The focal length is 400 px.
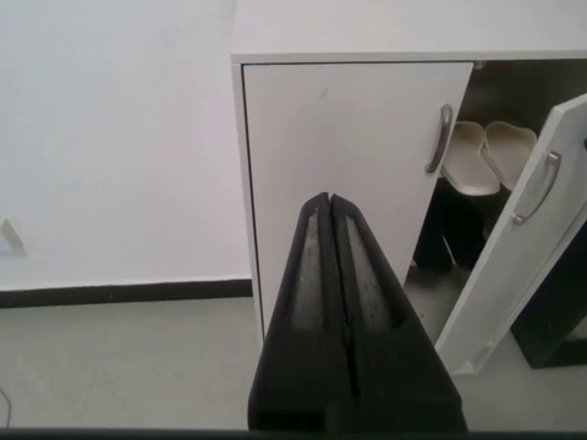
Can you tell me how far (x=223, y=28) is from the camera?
630 mm

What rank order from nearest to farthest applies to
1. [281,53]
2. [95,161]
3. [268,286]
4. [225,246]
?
[281,53], [268,286], [95,161], [225,246]

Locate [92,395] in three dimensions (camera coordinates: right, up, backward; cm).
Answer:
(-45.7, -39.8, -90.8)

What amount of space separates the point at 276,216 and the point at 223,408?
0.574 meters

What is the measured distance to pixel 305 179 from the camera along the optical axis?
497mm

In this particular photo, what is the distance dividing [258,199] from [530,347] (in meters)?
0.813

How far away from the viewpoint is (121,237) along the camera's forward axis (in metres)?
0.923

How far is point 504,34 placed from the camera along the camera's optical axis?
443mm

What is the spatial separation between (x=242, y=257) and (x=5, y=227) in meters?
0.513

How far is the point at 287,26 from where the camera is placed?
440 millimetres

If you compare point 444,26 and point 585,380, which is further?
point 585,380

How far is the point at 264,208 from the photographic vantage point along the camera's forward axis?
1.713ft

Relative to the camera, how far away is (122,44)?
642mm

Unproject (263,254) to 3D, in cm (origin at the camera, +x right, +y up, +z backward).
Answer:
(-4.4, -5.0, -58.3)

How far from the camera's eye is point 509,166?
0.596 metres

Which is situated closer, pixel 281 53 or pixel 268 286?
pixel 281 53

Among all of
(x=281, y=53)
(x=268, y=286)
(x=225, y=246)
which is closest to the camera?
(x=281, y=53)

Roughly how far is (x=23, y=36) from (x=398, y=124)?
584mm

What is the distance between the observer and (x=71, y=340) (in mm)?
996

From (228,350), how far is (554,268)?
0.762m

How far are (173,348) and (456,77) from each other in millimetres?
870

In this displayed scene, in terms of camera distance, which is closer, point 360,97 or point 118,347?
point 360,97

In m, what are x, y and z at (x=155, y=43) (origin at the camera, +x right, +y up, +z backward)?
(-0.219, 0.281, -0.645)
